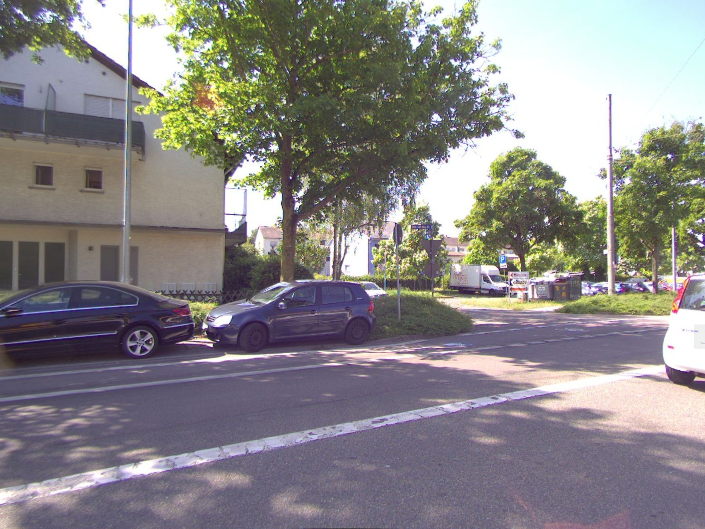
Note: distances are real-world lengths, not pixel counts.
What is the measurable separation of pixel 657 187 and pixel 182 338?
25137 millimetres

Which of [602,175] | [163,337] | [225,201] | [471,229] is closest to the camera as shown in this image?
[163,337]

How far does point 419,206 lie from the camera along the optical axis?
4605 cm

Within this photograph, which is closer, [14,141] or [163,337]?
[163,337]

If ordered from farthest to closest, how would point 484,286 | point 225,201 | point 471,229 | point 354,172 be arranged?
point 484,286 > point 471,229 > point 225,201 > point 354,172

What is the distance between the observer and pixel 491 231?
27.5 metres

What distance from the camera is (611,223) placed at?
23952 millimetres

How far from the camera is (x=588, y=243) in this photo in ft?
225

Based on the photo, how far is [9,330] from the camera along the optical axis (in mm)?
7245

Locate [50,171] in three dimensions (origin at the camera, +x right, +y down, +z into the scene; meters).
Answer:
(-11.17, -3.32, 15.98)

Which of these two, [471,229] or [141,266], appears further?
[471,229]

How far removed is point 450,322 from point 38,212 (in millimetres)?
15167

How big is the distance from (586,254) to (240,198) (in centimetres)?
5472

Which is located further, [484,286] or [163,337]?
[484,286]

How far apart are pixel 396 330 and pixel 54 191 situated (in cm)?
1376

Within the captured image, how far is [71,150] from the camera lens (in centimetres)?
1625

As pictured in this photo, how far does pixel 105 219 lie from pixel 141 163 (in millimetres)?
2526

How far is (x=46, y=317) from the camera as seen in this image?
754 cm

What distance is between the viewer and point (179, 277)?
58.1 feet

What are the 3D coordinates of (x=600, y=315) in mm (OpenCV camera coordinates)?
(9511, 1893, 16709)

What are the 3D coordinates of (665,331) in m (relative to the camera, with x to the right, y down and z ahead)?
(4.27, 0.89, 5.97)

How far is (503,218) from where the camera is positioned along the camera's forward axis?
27635mm

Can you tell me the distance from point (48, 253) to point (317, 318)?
12094mm
